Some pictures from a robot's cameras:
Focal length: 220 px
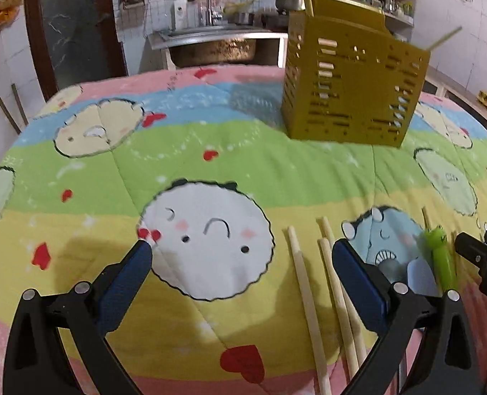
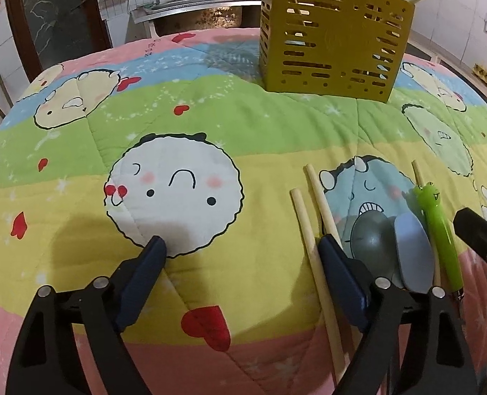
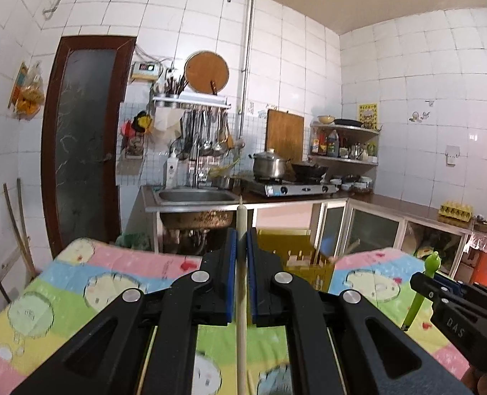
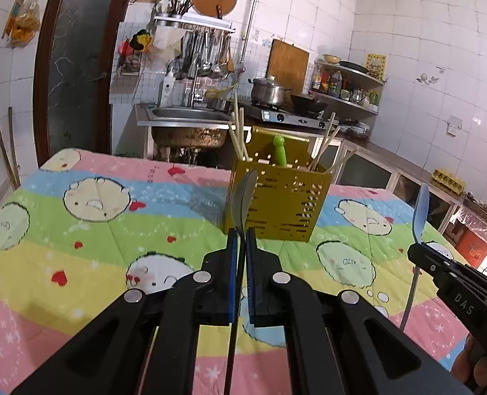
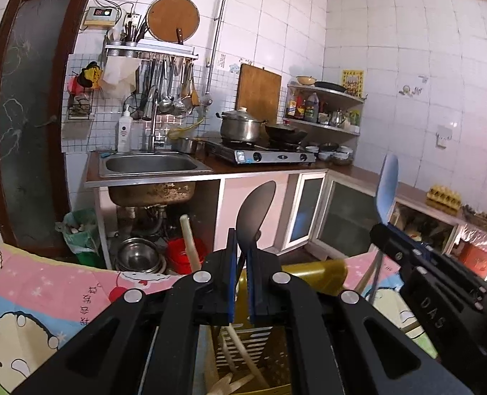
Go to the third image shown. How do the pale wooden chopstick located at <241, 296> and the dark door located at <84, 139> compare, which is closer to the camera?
the pale wooden chopstick
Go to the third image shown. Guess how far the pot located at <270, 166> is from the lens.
1492 mm
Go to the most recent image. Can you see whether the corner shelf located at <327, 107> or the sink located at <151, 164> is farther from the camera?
the corner shelf
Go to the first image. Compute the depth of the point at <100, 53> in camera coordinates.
952 mm
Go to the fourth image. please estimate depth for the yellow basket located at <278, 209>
340 mm
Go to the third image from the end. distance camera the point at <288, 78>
1861 mm
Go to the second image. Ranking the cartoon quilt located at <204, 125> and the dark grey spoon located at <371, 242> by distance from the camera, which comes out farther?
the cartoon quilt
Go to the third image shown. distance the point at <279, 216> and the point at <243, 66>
1253 mm
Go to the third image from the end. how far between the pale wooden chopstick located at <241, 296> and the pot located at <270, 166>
1423 mm
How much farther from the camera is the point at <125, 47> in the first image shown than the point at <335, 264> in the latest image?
819 mm
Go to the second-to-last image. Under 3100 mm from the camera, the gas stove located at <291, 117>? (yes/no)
yes
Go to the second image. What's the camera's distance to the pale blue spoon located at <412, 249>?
100 mm
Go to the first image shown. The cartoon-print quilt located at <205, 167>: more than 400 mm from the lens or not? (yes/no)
no
